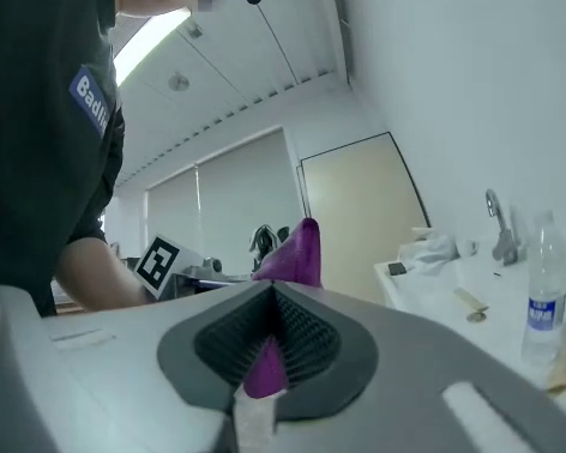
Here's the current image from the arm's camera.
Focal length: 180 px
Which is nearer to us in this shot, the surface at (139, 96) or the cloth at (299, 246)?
cloth at (299, 246)
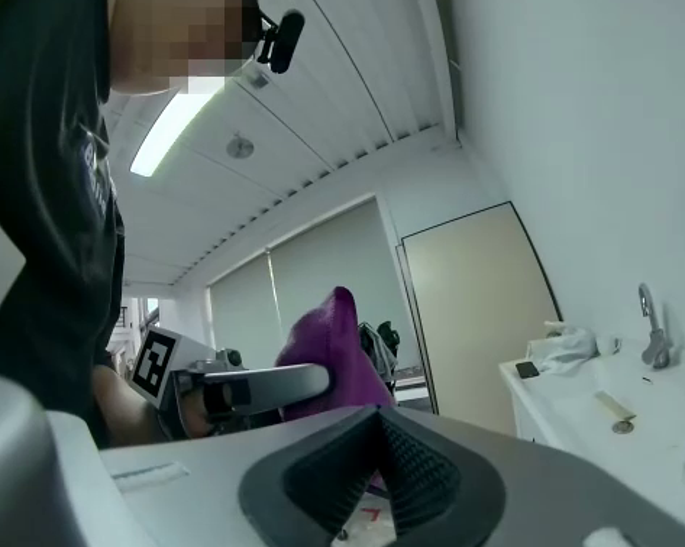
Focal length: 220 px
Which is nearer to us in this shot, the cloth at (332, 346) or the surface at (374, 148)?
cloth at (332, 346)
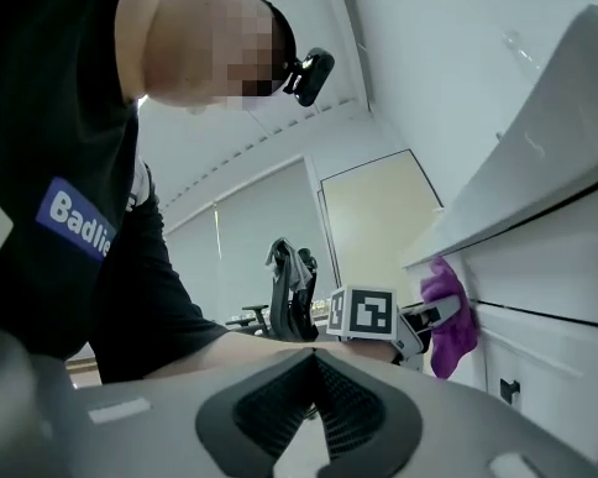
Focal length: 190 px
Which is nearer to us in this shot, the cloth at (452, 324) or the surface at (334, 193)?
cloth at (452, 324)
